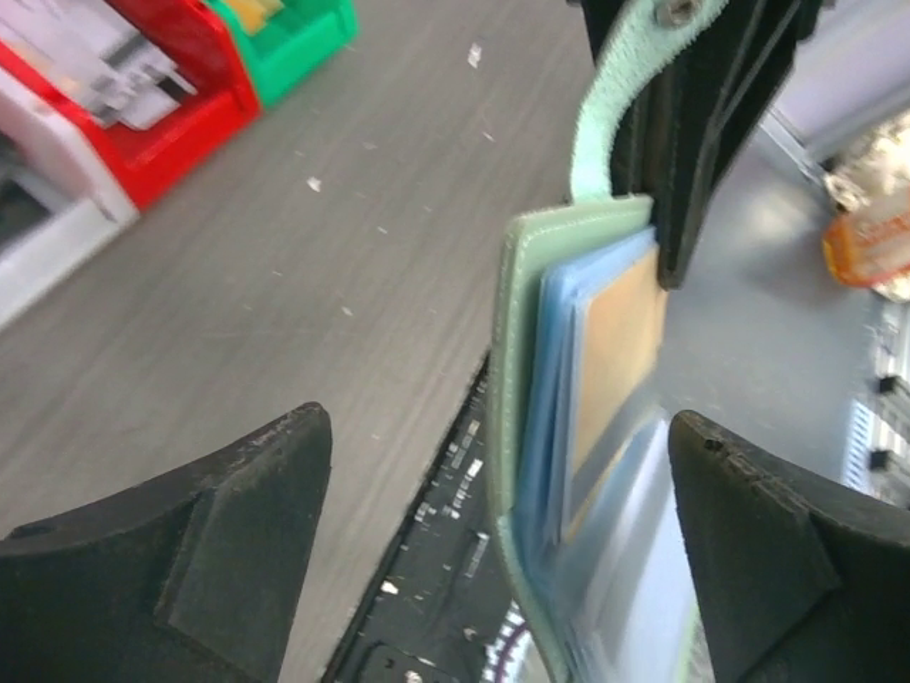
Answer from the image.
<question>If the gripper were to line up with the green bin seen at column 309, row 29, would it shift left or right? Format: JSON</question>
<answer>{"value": "left"}</answer>
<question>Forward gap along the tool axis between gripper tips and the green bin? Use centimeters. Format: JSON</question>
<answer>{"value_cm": 40.1}</answer>
